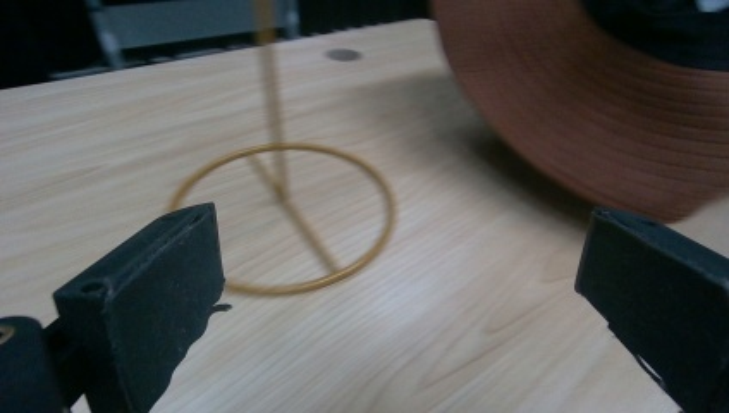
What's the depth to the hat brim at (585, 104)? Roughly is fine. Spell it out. Two hundred seventy-nine millimetres.
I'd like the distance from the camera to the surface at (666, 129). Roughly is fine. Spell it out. Two hundred fifty-four millimetres.
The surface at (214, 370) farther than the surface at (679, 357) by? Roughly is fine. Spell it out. One hundred fourteen millimetres.
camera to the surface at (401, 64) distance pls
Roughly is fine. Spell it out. Five hundred three millimetres.
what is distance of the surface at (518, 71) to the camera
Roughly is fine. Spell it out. Two hundred ninety-nine millimetres.
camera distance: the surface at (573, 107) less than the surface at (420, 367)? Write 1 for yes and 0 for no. 0
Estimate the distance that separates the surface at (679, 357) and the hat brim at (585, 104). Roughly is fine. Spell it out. Two hundred fifty-nine millimetres.
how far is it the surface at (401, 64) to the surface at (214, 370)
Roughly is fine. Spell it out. Four hundred thirty-eight millimetres.
